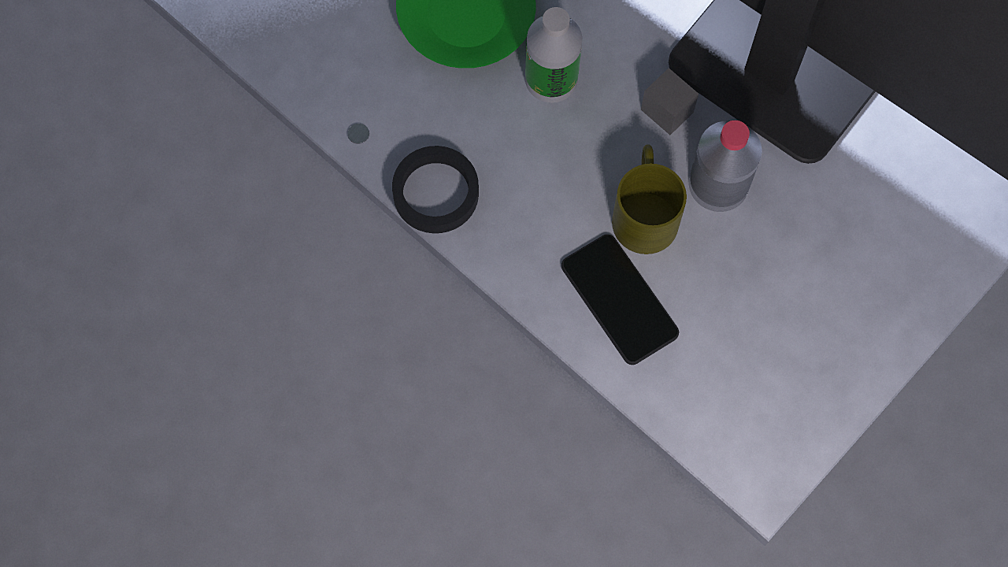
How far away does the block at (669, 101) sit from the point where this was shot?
Estimated at 6.4 feet.
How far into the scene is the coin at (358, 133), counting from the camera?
Around 6.5 feet.
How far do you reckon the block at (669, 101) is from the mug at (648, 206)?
approx 0.4 feet
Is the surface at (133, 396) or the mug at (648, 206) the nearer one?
It looks like the mug at (648, 206) is nearer.
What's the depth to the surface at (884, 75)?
About 6.1 feet from the camera.
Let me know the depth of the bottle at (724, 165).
The camera is 6.1 feet from the bottle at (724, 165).
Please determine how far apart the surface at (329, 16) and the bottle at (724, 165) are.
My estimate is 1.7 feet.
